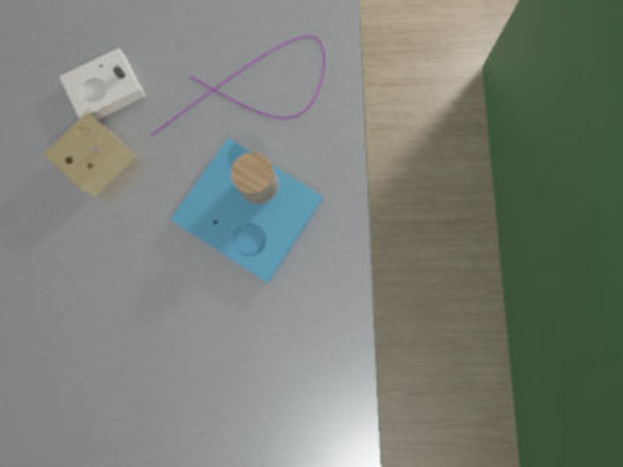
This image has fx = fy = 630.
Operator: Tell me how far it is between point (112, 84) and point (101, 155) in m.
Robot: 0.100 metres
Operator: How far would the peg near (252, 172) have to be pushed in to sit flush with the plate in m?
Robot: 0.064 metres
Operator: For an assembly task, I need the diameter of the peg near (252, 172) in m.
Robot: 0.047 metres
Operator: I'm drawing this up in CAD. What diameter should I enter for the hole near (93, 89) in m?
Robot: 0.032 metres
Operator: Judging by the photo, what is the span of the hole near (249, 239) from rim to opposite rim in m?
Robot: 0.039 metres
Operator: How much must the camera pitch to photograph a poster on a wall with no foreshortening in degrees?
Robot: 81 degrees
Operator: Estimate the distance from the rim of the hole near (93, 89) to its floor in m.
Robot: 0.007 metres
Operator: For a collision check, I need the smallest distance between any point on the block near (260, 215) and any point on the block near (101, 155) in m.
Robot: 0.091 metres
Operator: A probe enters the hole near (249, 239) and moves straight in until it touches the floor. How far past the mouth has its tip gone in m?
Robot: 0.008 metres
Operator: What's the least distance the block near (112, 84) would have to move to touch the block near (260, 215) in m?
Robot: 0.128 metres
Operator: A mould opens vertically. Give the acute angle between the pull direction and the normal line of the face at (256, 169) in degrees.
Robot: 0 degrees
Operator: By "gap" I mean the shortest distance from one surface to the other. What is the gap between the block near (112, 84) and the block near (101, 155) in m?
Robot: 0.008 metres
